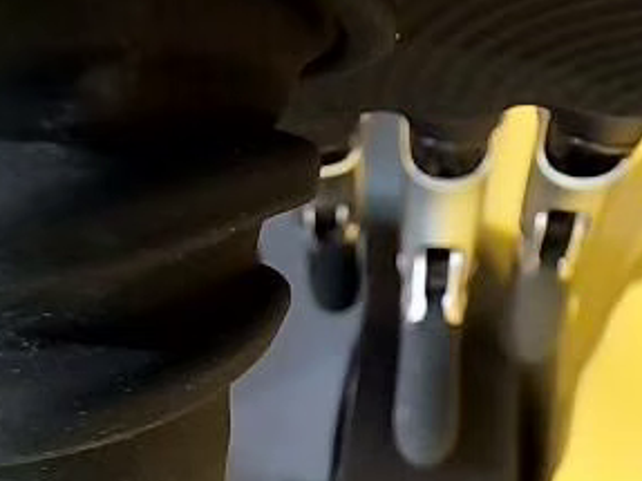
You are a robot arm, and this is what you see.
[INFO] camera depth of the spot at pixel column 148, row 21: 54 millimetres.
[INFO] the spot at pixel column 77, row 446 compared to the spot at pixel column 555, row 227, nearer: The spot at pixel column 77, row 446.
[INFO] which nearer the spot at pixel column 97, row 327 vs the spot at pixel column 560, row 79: The spot at pixel column 97, row 327.
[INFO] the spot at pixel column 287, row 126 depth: 86 millimetres.
